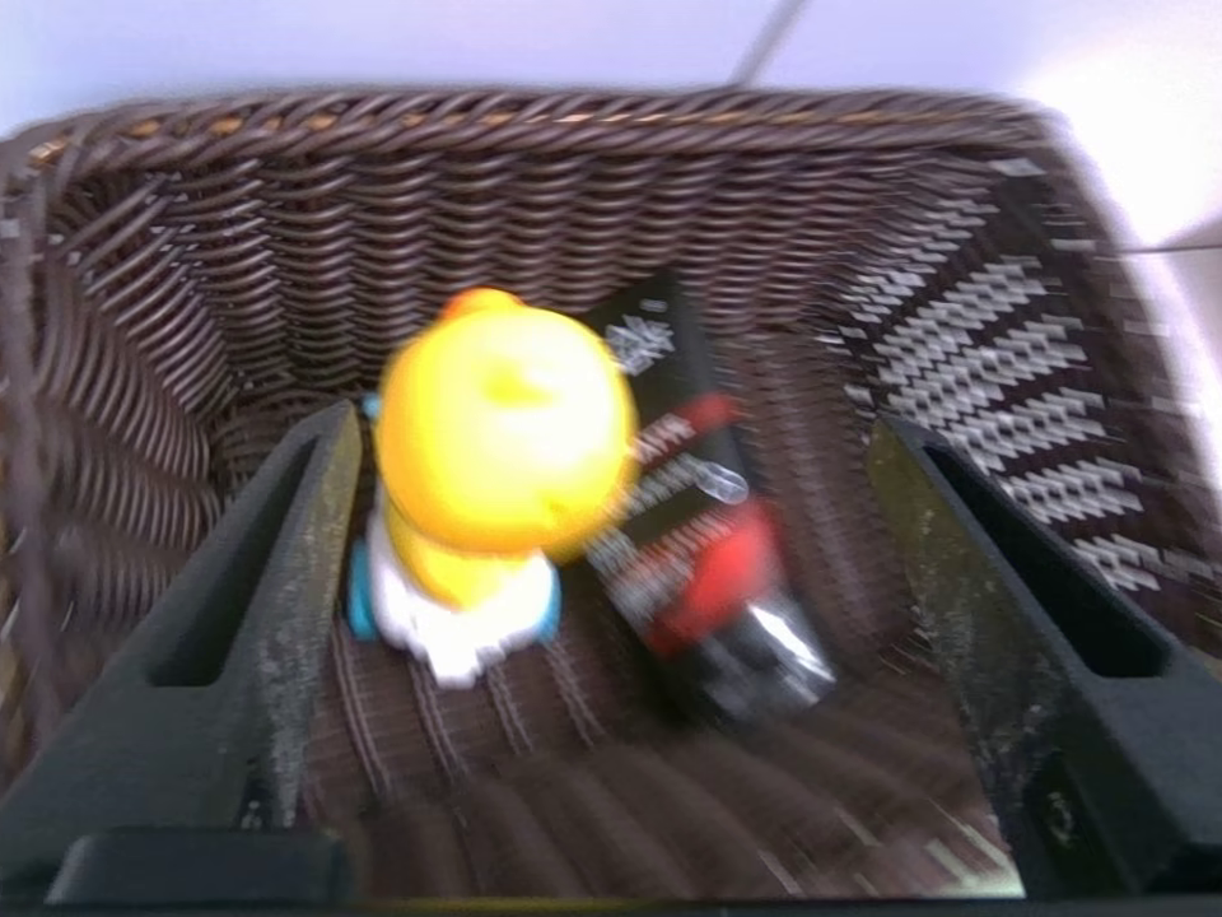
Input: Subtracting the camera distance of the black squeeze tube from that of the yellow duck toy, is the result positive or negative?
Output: Negative.
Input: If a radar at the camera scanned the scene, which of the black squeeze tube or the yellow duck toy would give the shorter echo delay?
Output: The yellow duck toy.
